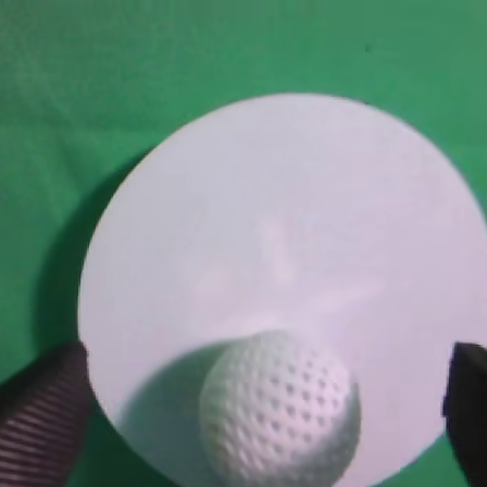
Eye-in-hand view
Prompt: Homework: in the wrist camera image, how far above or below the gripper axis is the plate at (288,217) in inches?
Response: 1.0in up

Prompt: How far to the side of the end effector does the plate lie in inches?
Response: 0.2in to the right

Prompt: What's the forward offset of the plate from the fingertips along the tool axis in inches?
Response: 1.8in

